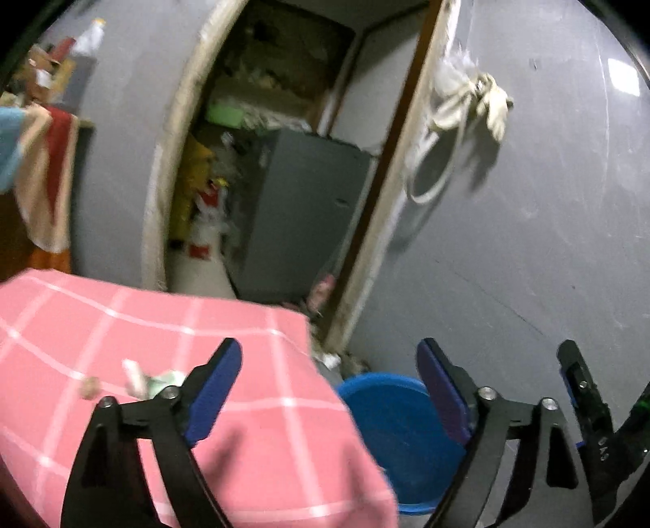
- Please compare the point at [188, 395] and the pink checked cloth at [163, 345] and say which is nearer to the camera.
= point at [188, 395]
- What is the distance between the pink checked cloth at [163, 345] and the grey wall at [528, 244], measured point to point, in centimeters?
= 77.6
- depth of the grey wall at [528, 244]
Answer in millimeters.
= 493
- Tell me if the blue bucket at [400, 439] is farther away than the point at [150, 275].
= No
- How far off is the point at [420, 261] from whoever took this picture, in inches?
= 32.9
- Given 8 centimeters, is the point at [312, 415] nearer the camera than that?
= No
